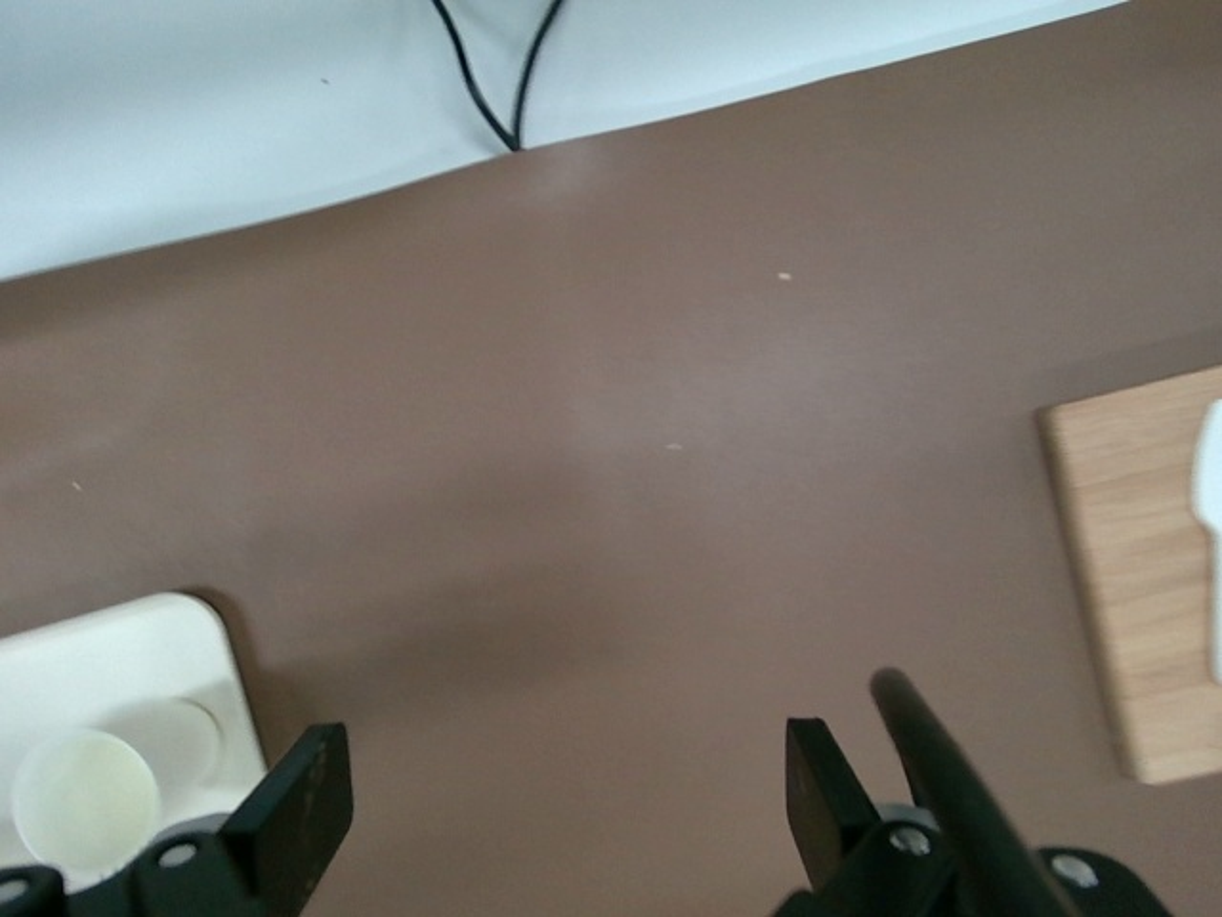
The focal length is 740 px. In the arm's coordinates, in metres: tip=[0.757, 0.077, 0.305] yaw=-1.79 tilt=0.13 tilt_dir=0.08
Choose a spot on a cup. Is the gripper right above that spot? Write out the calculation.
Cup: pixel (84, 795)
Where the gripper would land: (613, 559)
Gap right in the image ~ -0.299 m
Gap up in the image ~ -0.124 m
Image right, in the arm's axes = (cos(yaw), sin(yaw)) = (cos(-1.79), sin(-1.79)) = (-0.217, -0.976)
Image up, in the arm's axes = (-sin(yaw), cos(yaw)) = (0.976, -0.217)
Move = gap right * image right + gap up * image up = -0.299 * (-0.217, -0.976) + (-0.124) * (0.976, -0.217) = (-0.056, 0.319) m
Target = tip + move = (0.757, 0.077) + (-0.056, 0.319) = (0.701, 0.396) m
Length of the move = sqrt((-0.056)**2 + 0.319**2) = 0.324 m
Lined up (within 0.02 m)? 0.324 >= 0.02, so no
